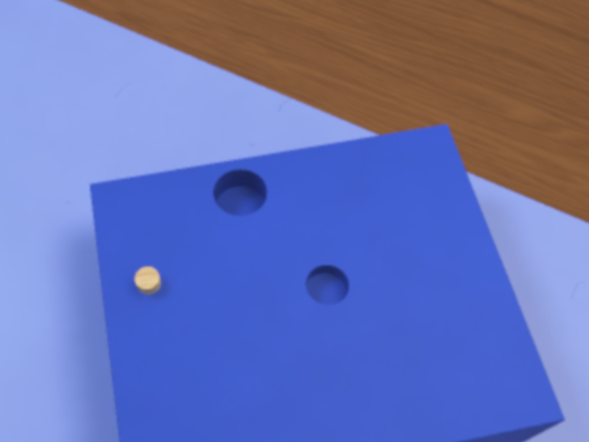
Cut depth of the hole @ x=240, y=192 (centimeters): 2
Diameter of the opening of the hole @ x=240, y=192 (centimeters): 3
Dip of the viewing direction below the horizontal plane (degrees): 62
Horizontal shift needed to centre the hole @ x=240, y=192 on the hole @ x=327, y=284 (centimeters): 7
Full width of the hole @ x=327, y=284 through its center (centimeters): 2
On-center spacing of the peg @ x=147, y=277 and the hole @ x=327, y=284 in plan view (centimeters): 9
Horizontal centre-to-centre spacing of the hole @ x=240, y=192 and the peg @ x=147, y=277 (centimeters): 7
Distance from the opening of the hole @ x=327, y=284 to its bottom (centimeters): 1
